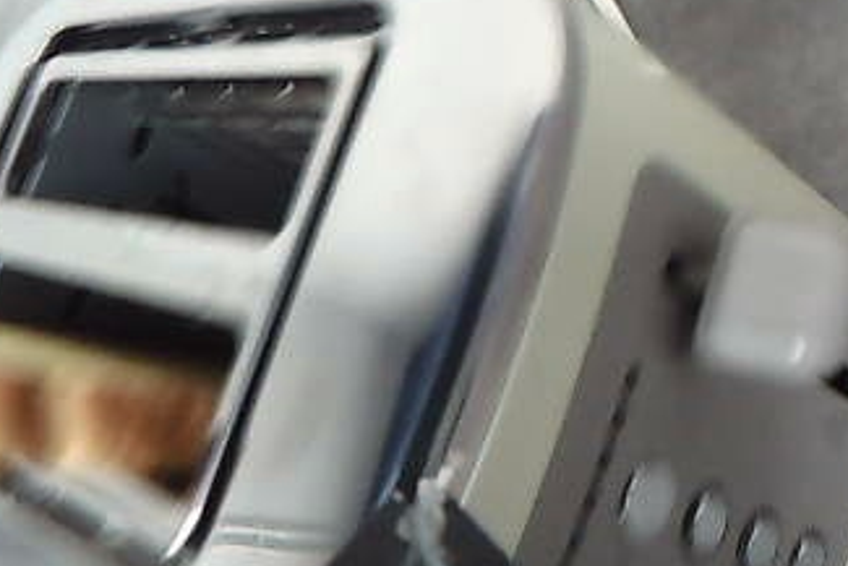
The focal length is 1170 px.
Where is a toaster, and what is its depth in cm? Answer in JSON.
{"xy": [468, 254], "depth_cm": 19.5}
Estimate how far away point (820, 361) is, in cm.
20.3
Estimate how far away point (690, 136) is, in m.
0.226
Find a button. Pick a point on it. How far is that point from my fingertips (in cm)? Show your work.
Where the fingertips would meet: pixel (439, 517), depth ≈ 13.4 cm
Button: pixel (648, 496), depth ≈ 22.0 cm
Forward = object depth - fingertip depth = 22.0 - 13.4 = 8.6 cm
Right of the fingertips ≈ 3.9 cm
Down from the fingertips ≈ 1.3 cm
Distance = √(forward² + right² + down²) = √(8.6² + 3.9² + 1.3²) = 9.5 cm
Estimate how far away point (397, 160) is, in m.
0.213
